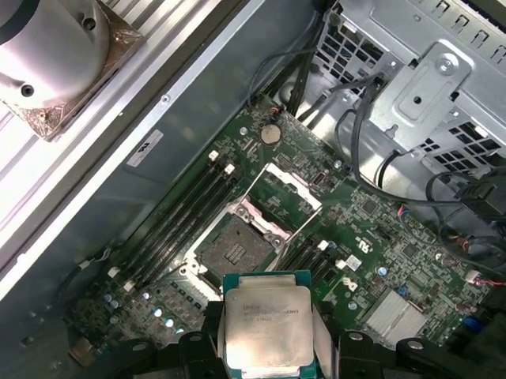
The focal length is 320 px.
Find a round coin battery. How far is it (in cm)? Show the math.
Pixel: (270, 132)
Edges: (259, 135), (281, 135)
Size in the image = 281 - 259 = 22 px
Actual size ≈ 2.1 cm
Depth = focal length · actual size / size in the image = 320 · 2.1 / 22 = 30.5 cm
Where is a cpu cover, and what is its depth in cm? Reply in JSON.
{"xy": [294, 184], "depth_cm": 28.6}
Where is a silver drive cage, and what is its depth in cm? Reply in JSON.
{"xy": [426, 80], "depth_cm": 23.8}
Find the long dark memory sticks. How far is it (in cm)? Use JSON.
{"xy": [186, 208], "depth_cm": 31.4}
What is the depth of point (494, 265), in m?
0.302
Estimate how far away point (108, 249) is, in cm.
29.5
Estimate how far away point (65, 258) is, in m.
0.233
